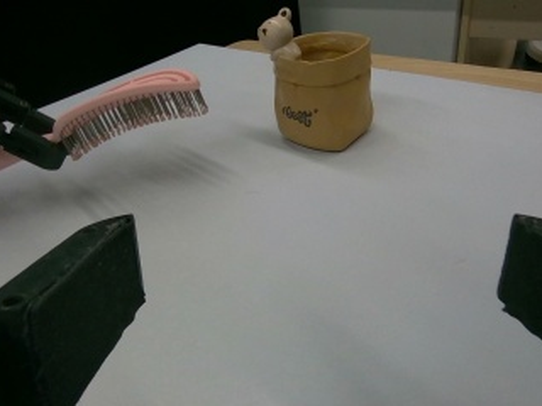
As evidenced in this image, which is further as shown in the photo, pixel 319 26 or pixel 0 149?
pixel 319 26

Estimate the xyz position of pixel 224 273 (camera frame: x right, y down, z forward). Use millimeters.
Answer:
(-28, 42, 223)

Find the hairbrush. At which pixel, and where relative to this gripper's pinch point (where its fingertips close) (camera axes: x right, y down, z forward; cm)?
(131, 105), offset (-11.7, -7.9, 16.6)

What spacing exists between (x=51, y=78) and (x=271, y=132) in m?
1.041

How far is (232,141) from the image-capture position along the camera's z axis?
35.6cm

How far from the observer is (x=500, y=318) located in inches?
6.50

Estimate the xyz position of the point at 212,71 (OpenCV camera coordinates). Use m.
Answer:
(-0.084, -0.191, 0.539)

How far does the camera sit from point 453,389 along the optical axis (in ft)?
0.481

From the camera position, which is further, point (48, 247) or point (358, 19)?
point (358, 19)

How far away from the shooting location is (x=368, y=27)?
1.471m

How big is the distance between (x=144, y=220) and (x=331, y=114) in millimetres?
163

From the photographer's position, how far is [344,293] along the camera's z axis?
0.638 feet

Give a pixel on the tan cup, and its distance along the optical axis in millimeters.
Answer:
(322, 90), 272 millimeters

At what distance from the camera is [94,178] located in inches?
13.80

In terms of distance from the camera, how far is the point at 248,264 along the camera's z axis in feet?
0.736

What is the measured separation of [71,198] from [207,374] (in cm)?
22.9

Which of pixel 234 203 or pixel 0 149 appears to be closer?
pixel 234 203

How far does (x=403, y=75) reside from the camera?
405mm

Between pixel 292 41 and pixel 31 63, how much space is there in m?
1.075
